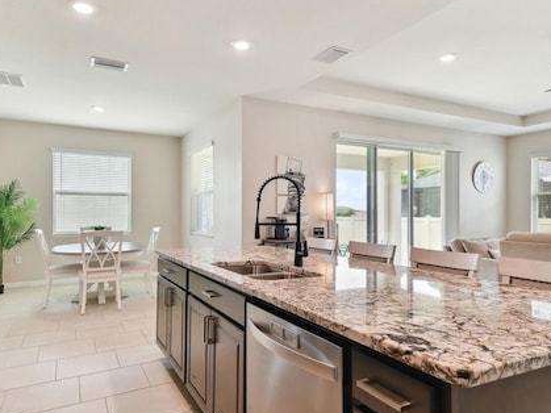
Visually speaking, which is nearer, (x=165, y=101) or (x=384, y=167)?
(x=165, y=101)

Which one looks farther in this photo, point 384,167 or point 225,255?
point 384,167

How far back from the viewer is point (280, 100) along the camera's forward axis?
15.9 ft

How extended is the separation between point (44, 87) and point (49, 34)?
58.8 inches

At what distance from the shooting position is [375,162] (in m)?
5.92

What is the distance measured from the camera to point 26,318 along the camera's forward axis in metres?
3.96

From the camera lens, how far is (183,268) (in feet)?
7.76

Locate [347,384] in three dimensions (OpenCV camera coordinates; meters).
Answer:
(0.20, 0.49, 1.05)

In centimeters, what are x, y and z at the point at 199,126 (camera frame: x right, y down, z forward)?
(-124, -128, 597)

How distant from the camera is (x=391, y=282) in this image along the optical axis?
1671 mm

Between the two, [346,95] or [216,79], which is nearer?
[216,79]

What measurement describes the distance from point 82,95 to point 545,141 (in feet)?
24.5

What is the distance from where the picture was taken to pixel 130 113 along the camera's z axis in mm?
5266

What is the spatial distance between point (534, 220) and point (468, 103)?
2.83 metres

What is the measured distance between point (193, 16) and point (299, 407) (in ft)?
8.29

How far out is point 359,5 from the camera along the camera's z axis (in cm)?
255

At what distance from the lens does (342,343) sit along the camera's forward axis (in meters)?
1.08

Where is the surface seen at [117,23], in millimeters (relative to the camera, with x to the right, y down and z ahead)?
(-1162, -1344, 2690)

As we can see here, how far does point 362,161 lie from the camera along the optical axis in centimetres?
584

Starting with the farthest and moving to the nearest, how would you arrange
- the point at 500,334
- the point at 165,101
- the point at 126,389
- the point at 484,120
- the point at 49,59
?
the point at 484,120 > the point at 165,101 > the point at 49,59 > the point at 126,389 > the point at 500,334

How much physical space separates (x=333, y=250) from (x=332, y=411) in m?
1.93

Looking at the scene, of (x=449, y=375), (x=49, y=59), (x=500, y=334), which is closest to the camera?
(x=449, y=375)

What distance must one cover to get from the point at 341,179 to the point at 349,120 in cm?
86
